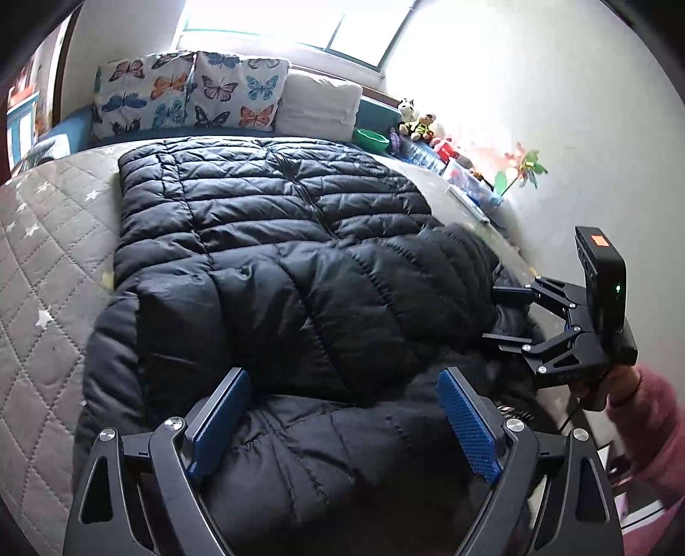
distance from camera to the puffer jacket at (274, 265) - 16.0cm
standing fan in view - No
the point at (517, 217) distance from viewpoint - 159.6cm
